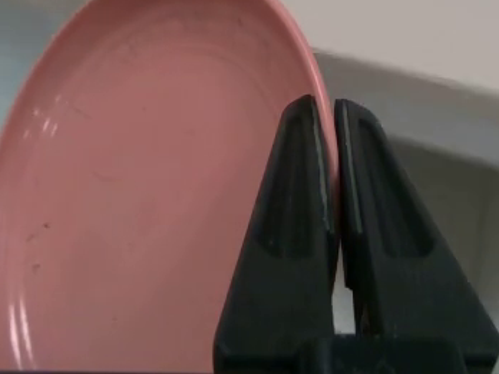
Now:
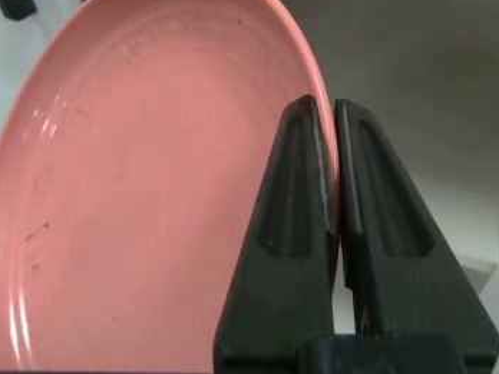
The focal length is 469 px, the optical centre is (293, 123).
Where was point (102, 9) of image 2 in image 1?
moved
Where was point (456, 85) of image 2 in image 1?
[441, 188]
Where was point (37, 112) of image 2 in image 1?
moved
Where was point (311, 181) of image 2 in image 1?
on the gripper
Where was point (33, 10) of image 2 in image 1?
hidden
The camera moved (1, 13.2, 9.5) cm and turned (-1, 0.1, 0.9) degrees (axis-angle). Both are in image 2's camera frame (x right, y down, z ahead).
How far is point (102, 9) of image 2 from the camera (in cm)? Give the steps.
Match in image 1: it moved, so can't triangulate
Estimated depth ~ 19.0 cm
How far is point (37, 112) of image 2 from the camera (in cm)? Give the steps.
Match in image 1: it moved, so can't triangulate
Estimated depth ~ 20.9 cm
